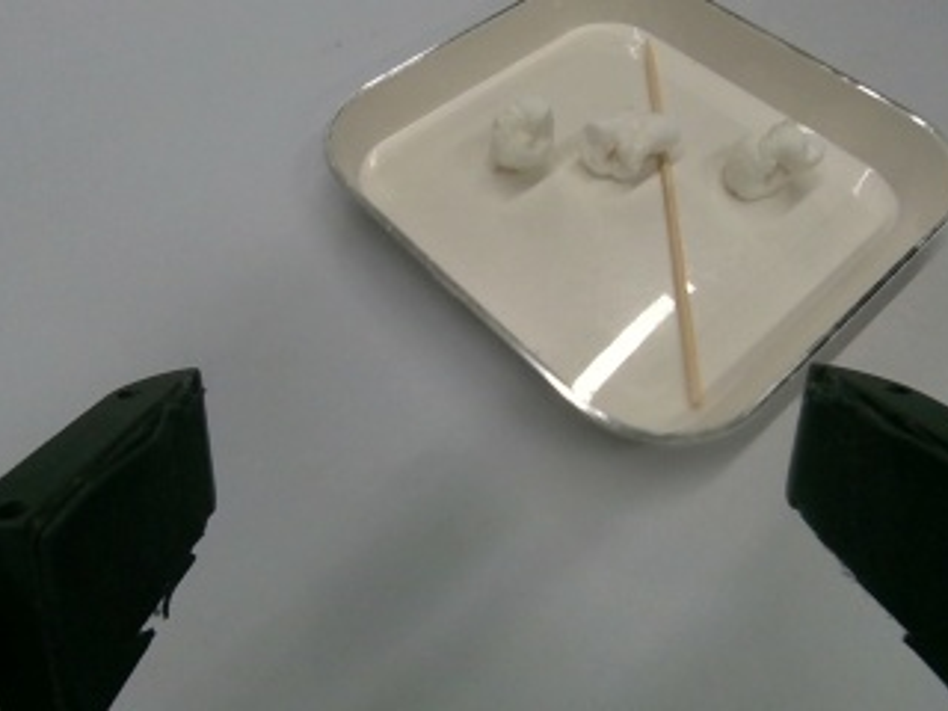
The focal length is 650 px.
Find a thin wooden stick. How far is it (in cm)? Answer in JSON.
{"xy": [653, 66], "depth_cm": 23.5}
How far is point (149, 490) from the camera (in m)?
0.075
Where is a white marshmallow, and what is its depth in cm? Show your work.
Pixel: (522, 146)
Opposite edges: (522, 99), (522, 170)
Span in pixels = 170 − 99 = 71 px
True span ≈ 2.1 cm
Distance = focal length × true span ÷ span in pixels = 650 × 2.1 ÷ 71 = 19.2 cm
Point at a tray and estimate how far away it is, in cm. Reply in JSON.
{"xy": [540, 244], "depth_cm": 19.6}
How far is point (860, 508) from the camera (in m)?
0.078
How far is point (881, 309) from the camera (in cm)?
18.5
